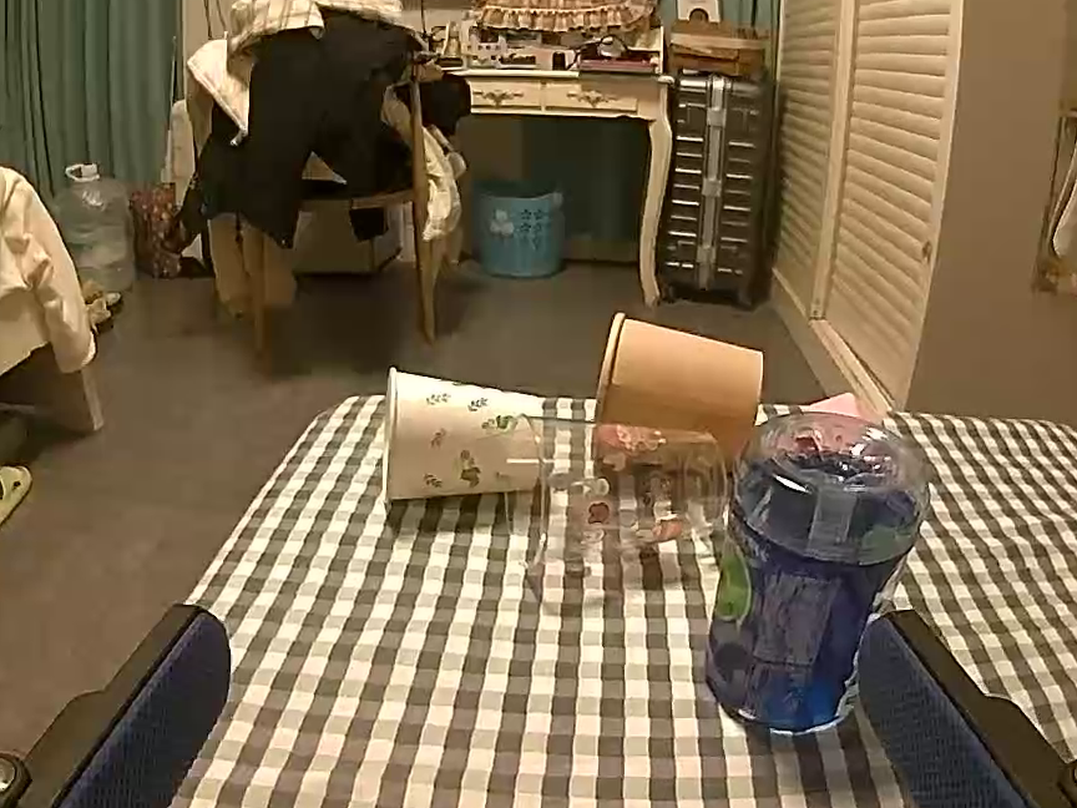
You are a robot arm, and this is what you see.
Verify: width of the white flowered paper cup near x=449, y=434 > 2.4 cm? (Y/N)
Y
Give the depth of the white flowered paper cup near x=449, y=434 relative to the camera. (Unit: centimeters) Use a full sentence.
From the viewpoint of this photo, the white flowered paper cup near x=449, y=434 is 37.9 cm away.
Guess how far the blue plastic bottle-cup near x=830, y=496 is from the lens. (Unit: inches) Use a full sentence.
From where the picture was taken, the blue plastic bottle-cup near x=830, y=496 is about 8.9 in away.
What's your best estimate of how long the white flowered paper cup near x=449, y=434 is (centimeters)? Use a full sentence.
In real life, the white flowered paper cup near x=449, y=434 is about 7.9 cm long.
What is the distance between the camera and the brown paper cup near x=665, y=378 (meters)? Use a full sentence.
The camera sees the brown paper cup near x=665, y=378 at a depth of 0.402 m.
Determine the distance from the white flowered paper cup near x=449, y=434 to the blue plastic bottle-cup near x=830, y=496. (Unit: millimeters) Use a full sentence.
The white flowered paper cup near x=449, y=434 and the blue plastic bottle-cup near x=830, y=496 sit about 205 mm from each other.
